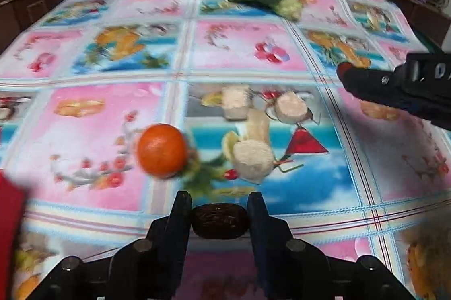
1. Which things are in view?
There is an orange fruit, a dark brown wrinkled item, black gripper parts, a patterned tablecloth and something red at the left edge.
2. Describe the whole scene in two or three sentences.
A table is covered with a colourful cloth printed with pink and blue squares. A round orange fruit rests on it, while a black gripper at the bottom holds a dark brown, wrinkled item. Another black gripper-like part reaches in from the right.
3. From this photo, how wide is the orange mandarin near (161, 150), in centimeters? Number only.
3.3
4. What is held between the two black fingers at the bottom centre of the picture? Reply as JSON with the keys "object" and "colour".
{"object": "small wrinkled oval item, like a date", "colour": "dark brown"}
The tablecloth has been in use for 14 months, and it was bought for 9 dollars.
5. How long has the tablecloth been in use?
The tablecloth has been in use for 14 months.
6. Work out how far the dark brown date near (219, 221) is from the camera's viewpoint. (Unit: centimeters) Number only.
10.9
